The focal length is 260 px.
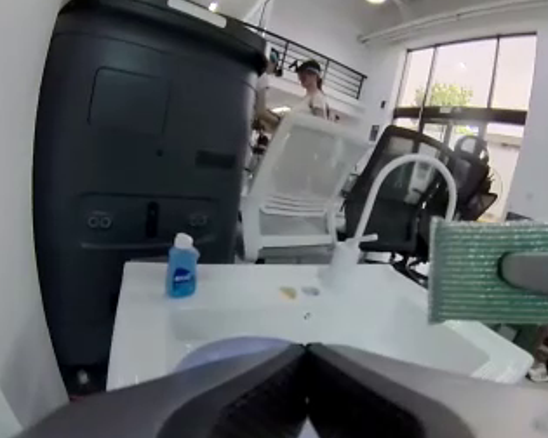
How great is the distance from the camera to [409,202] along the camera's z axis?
122.7 centimetres

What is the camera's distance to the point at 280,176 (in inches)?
36.18

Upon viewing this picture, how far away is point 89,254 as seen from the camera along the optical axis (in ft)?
1.672

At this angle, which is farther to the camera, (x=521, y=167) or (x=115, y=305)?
(x=521, y=167)

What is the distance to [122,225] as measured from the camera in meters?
0.540

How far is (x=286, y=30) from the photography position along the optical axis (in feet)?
16.580

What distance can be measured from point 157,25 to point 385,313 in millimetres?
787

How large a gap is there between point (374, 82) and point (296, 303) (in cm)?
699.7

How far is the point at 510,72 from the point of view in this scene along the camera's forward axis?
3.367 metres

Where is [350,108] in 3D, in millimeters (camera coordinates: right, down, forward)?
(1877, -2774, 6054)

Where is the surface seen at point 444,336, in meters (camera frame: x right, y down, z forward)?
(0.350, 0.246, 0.450)

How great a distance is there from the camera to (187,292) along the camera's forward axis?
17.33 inches

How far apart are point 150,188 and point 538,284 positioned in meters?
0.637

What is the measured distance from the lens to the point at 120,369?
0.250 metres

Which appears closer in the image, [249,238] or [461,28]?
[249,238]

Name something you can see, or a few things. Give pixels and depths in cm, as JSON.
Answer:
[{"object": "scrubber", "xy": [501, 268], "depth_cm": 15.0}]

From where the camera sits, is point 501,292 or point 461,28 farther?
point 461,28

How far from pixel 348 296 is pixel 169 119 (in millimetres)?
563
